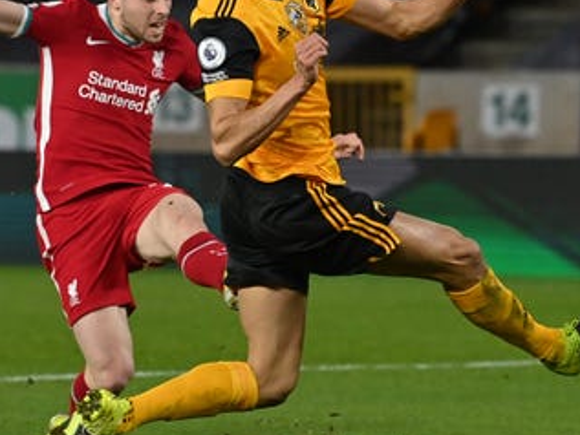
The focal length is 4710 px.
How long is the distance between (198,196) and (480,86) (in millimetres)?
6362

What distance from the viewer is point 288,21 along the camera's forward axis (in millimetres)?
15745

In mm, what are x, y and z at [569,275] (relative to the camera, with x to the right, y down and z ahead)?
(2194, 452, 36900)

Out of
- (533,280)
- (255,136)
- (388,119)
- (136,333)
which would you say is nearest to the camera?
(255,136)

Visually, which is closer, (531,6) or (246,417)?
(246,417)

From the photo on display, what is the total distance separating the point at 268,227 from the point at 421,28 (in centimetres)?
163

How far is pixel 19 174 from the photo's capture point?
38.5 m

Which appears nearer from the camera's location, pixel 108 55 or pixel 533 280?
pixel 108 55

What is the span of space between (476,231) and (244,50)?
22.0m

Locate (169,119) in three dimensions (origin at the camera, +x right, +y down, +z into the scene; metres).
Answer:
(-1.15, -0.93, 44.97)

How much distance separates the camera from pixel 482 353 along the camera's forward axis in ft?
88.6

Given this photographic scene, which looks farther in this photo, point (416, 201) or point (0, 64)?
point (0, 64)

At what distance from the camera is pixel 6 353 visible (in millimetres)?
26425

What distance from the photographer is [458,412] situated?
68.9 feet

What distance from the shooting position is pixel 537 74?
43570mm

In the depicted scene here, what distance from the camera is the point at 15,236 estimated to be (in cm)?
3917

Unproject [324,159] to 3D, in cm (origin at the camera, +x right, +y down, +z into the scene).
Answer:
(12, -20, 1601)

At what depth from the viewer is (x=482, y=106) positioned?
4370cm

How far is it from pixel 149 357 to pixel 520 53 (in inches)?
884

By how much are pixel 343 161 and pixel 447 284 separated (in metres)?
21.2

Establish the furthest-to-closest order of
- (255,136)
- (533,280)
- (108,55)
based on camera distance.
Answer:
(533,280), (108,55), (255,136)

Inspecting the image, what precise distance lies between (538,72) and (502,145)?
1.13 m

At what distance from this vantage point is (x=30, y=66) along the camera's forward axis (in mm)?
45723
